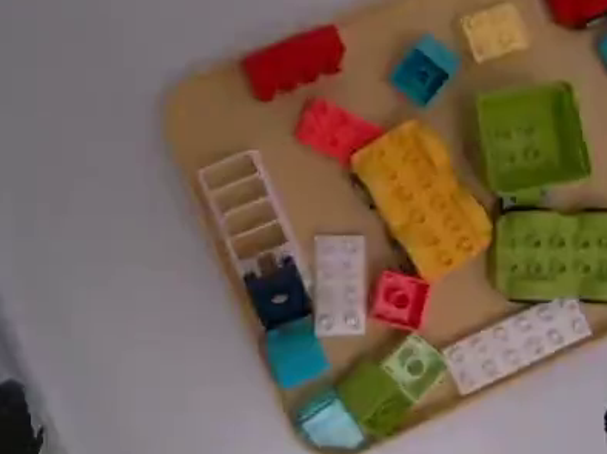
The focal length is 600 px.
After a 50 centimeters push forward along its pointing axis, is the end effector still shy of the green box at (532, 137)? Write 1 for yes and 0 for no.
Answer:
0
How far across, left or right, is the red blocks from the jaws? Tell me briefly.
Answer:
1.0 centimeters to the right, more or less.
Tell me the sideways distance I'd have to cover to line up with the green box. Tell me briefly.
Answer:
13.6 centimeters to the right.
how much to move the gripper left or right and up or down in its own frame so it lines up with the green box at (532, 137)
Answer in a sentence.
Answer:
To line the gripper up with the green box at (532, 137) in its own frame, it should move 13.6 centimeters to the right and 6.5 centimeters down.
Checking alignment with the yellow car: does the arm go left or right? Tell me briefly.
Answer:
Right, as far as I can tell.
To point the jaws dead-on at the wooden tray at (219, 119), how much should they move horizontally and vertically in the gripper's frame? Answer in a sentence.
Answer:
The gripper should go 6.9 centimeters to the left and 5.8 centimeters down.
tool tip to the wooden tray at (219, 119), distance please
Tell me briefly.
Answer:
Something like 32.6 centimeters.
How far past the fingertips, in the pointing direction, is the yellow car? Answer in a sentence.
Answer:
That'd be 27.2 centimeters.
